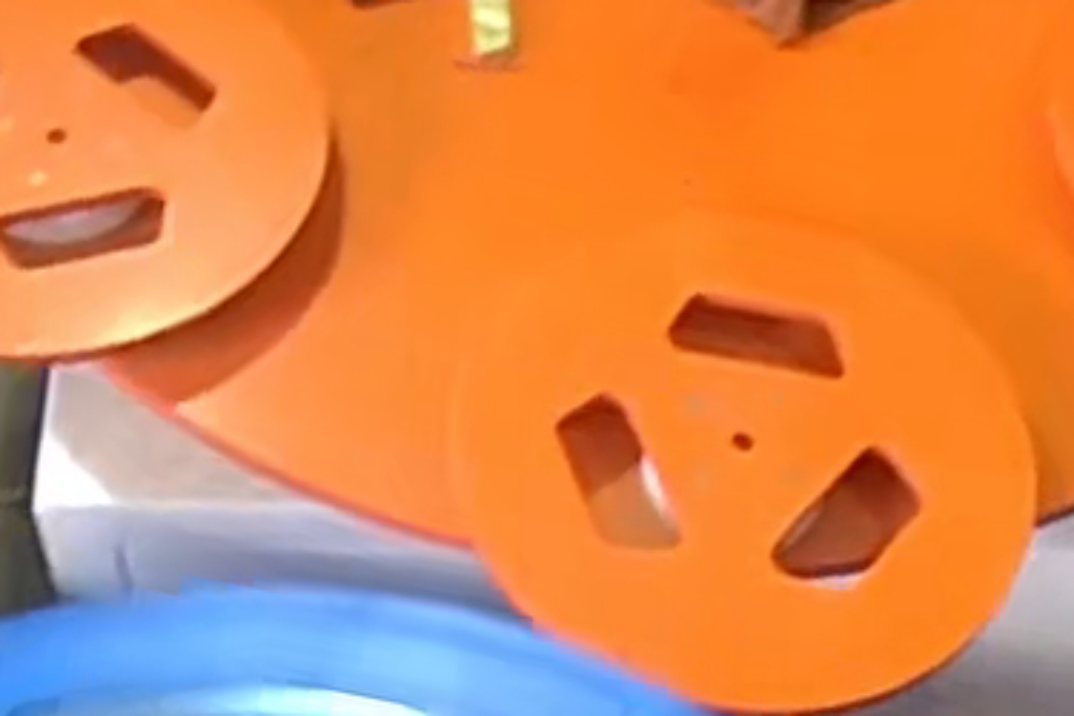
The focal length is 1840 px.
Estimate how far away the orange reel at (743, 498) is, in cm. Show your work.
Opposite edges: (450, 469), (1039, 469)
Actual span ≈ 28.4 cm
Span in pixels = 1039 − 450 = 589 px
Distance = focal length × actual span ÷ span in pixels = 1840 × 28.4 ÷ 589 = 88.7 cm
